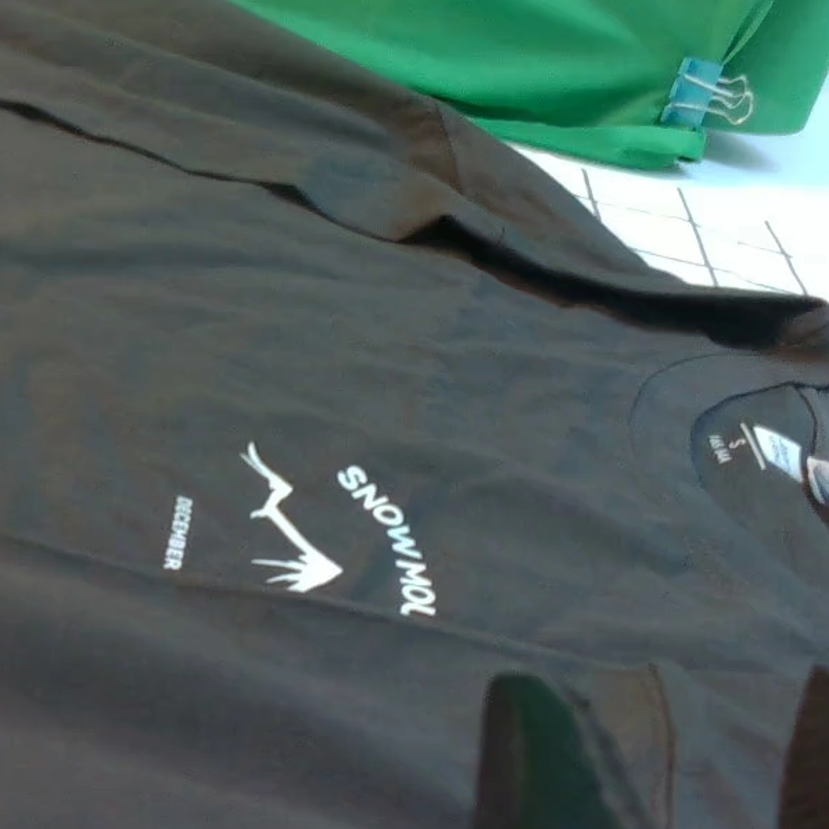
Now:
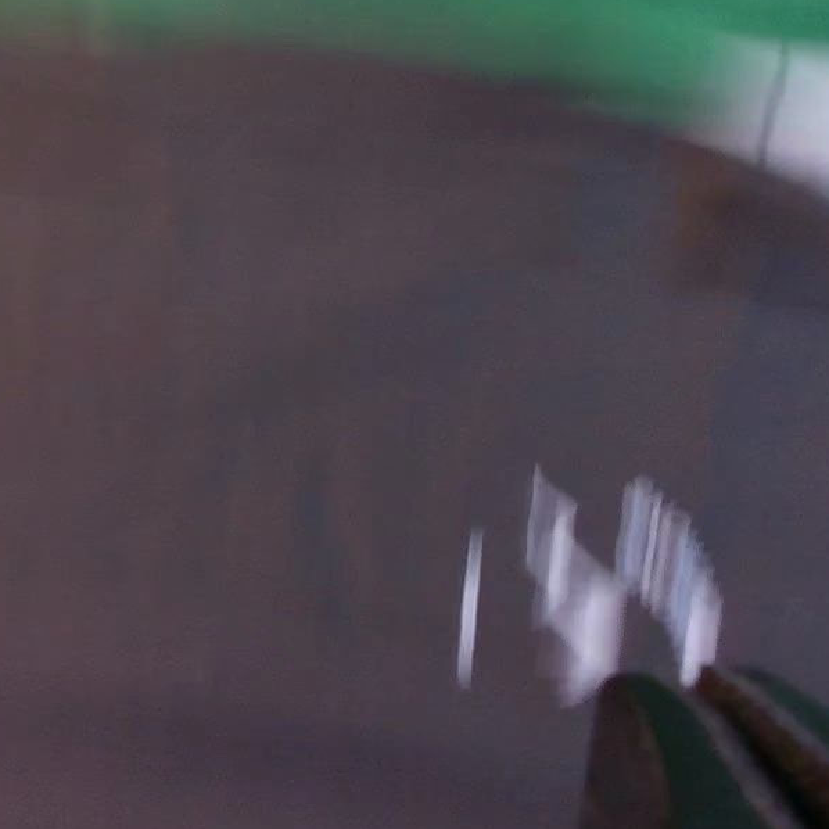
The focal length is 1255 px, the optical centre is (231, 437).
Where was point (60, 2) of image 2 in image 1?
out of view
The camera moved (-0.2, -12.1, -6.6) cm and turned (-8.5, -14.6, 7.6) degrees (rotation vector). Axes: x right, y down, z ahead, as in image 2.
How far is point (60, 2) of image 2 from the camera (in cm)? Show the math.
In image 1: out of view, so can't triangulate
Estimated depth ≈ 64.2 cm
